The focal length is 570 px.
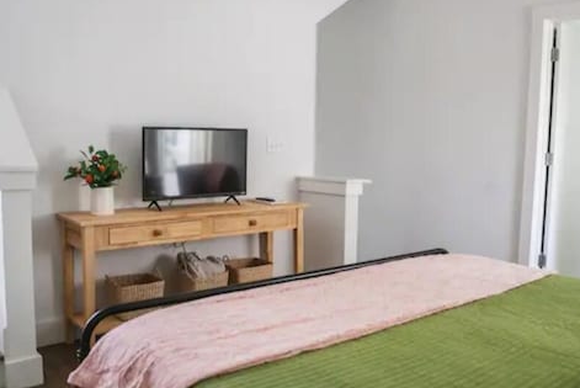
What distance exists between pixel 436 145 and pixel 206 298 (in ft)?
10.1

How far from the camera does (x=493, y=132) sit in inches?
166

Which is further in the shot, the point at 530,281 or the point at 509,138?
the point at 509,138

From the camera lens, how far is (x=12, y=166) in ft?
8.77

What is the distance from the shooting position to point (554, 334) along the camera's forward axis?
176 cm

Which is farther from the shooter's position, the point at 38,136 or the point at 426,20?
the point at 426,20

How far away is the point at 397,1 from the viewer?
4844 millimetres

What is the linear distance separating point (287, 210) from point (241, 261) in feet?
1.68

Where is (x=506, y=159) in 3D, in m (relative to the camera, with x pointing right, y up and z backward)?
(1.58, 0.25, -4.15)

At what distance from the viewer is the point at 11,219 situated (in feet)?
8.89

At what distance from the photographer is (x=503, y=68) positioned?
4148 mm

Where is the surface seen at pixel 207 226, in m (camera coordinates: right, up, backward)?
(-0.50, -0.19, -3.45)

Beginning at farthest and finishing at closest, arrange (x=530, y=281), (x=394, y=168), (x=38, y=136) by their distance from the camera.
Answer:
(x=394, y=168)
(x=38, y=136)
(x=530, y=281)

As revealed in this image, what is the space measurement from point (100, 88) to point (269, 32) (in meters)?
1.36

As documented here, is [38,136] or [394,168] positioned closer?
[38,136]

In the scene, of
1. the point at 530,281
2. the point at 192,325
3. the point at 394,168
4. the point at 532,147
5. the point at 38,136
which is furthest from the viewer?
the point at 394,168

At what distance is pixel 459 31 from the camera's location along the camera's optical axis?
439 cm

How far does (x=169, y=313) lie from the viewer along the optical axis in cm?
181

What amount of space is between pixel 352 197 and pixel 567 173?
1.58 meters

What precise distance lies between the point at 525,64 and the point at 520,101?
258 millimetres

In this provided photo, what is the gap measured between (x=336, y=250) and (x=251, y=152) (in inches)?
37.8

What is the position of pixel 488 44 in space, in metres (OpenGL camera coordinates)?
(1.47, 1.11, -4.23)

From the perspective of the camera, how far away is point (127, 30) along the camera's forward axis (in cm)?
353
